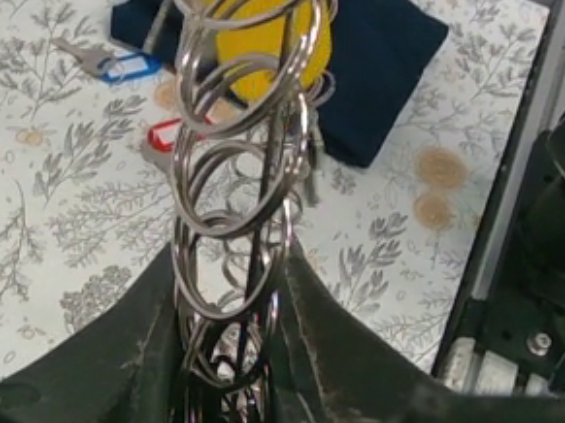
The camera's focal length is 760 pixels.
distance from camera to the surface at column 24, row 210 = 0.469 m
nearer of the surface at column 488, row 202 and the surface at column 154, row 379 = the surface at column 154, row 379
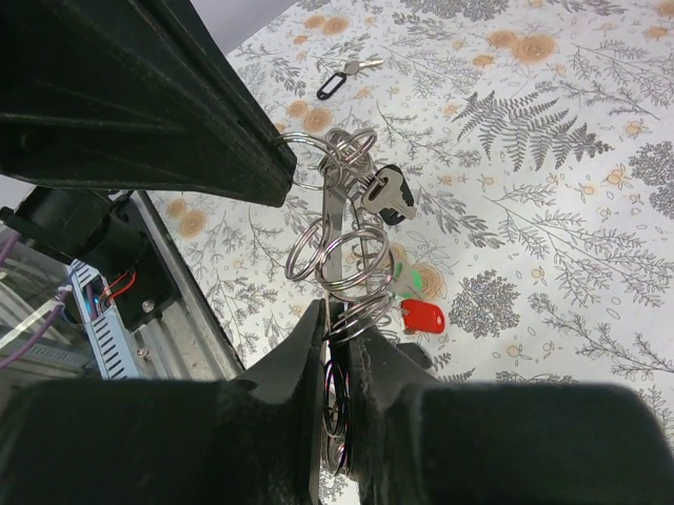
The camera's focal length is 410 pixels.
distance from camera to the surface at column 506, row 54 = 0.474 m
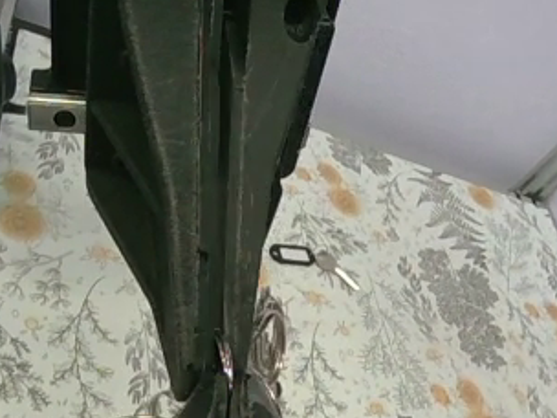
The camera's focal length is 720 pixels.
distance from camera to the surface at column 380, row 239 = 0.768 m
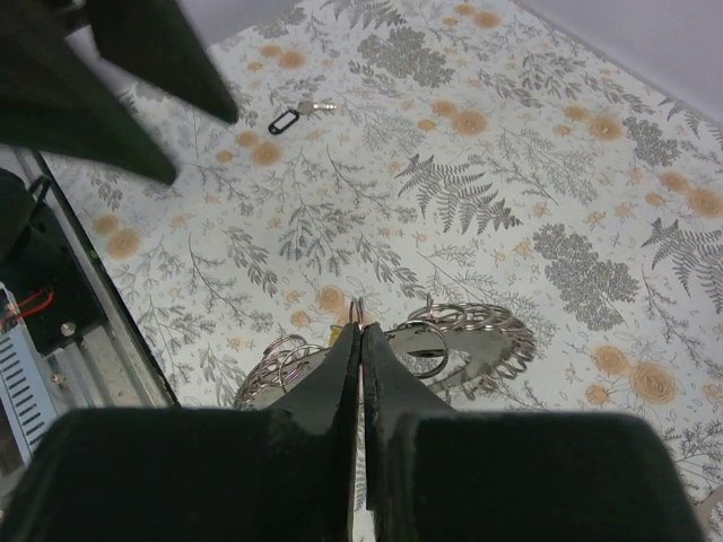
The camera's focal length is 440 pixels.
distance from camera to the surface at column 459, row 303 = 0.458 m
